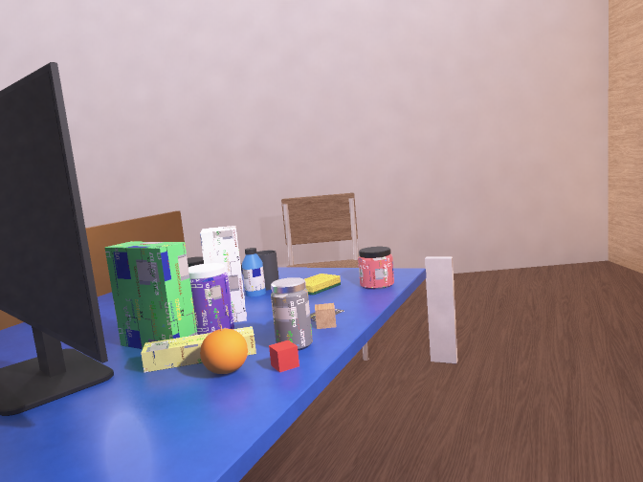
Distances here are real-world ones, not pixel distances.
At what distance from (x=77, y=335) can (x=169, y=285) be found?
0.241 metres

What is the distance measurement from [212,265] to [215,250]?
49 millimetres

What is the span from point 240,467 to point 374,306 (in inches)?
22.70

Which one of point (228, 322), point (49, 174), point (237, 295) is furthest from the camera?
point (237, 295)

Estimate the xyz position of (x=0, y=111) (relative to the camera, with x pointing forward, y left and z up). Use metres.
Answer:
(0.752, 0.473, 0.191)

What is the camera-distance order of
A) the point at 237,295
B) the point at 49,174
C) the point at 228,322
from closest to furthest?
1. the point at 49,174
2. the point at 228,322
3. the point at 237,295

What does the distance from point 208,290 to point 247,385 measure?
0.862ft

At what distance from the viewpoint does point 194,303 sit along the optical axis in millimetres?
980

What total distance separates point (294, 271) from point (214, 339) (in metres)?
0.755

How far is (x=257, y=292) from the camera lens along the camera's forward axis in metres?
1.293

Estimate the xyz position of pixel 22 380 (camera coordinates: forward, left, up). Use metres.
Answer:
(0.858, 0.503, -0.235)

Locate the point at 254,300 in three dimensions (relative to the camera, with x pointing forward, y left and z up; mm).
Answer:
(1253, 168, -150)

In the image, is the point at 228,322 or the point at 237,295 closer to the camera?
the point at 228,322

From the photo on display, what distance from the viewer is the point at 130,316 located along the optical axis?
979 millimetres

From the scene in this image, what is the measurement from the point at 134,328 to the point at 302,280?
354 millimetres

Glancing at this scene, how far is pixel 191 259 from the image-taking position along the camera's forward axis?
1282 millimetres

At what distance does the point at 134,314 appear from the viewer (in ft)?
3.187

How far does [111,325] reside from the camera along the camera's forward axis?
1158 mm

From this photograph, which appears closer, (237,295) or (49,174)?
(49,174)

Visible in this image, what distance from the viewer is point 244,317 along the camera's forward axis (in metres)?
1.093

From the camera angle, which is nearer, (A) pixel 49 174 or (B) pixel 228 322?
(A) pixel 49 174

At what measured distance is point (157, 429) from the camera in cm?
66.5

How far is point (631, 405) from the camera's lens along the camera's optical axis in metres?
1.910
